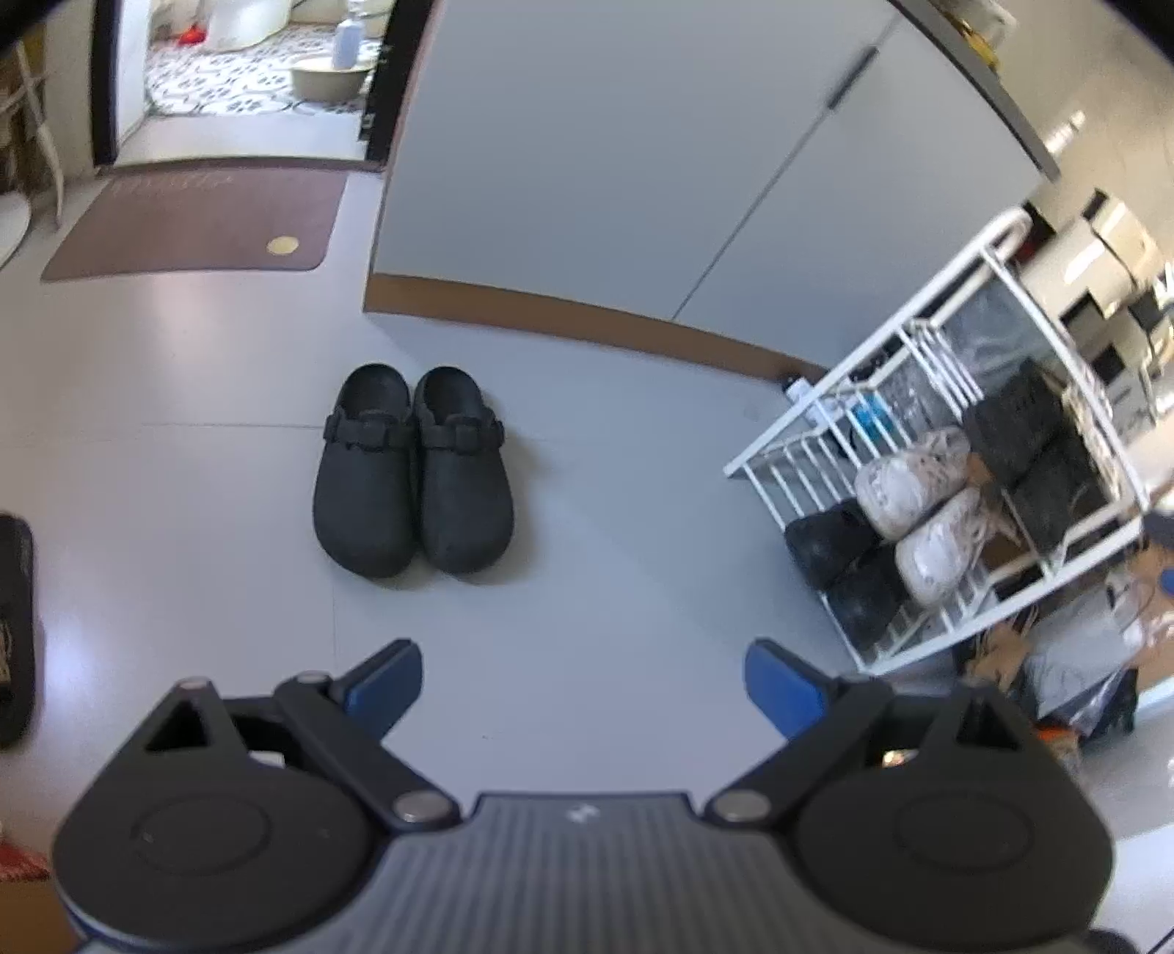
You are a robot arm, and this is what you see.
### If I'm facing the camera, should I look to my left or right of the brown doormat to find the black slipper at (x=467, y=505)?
Left.

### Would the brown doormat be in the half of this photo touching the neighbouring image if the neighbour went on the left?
Yes.

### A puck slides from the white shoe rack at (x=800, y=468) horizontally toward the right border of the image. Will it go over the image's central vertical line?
No.

